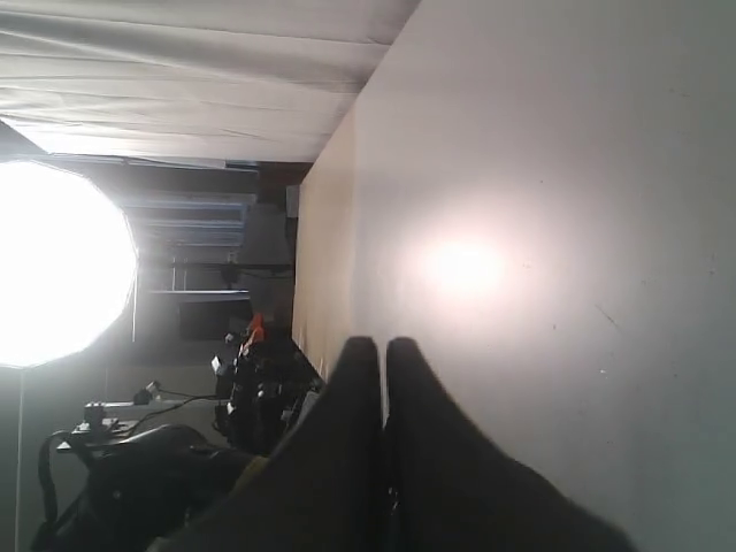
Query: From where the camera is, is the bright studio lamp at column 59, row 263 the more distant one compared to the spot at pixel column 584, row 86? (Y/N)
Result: Y
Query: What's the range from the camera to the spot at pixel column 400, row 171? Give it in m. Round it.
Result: It's roughly 0.83 m from the lens.
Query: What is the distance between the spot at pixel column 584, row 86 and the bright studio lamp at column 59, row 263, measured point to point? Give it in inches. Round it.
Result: roughly 97 in
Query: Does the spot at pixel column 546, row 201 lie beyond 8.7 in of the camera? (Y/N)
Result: Y
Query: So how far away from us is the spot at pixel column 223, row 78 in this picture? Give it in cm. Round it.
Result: Close to 137 cm.
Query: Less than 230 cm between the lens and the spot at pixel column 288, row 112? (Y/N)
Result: Y
